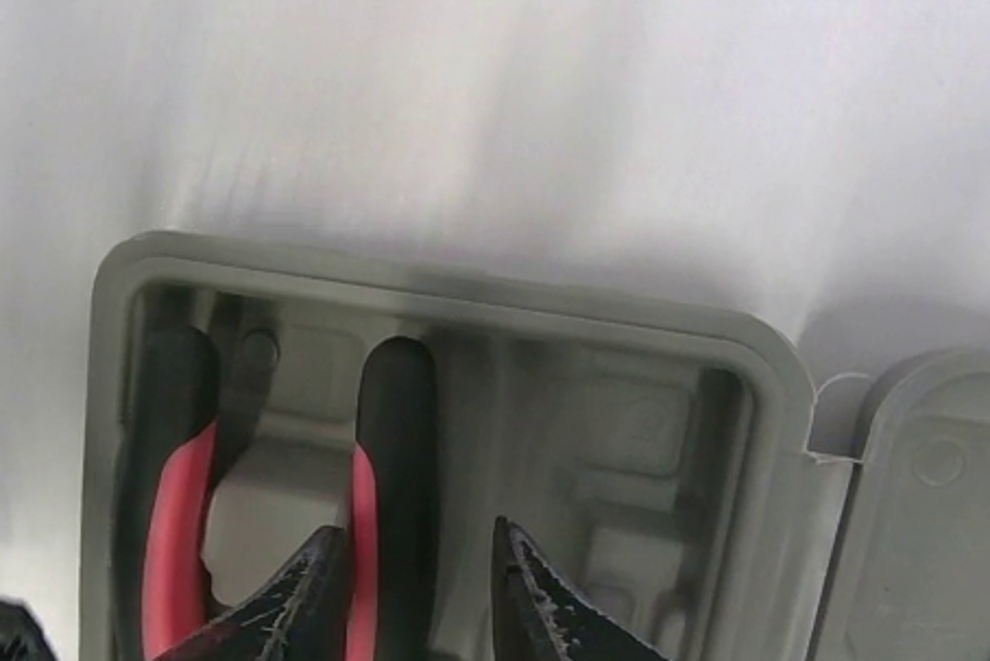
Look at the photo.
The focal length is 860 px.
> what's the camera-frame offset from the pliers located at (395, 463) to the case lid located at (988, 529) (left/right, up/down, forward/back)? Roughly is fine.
10 centimetres right, 1 centimetre down and 0 centimetres forward.
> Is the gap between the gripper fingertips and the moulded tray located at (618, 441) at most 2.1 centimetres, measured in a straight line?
Nope.
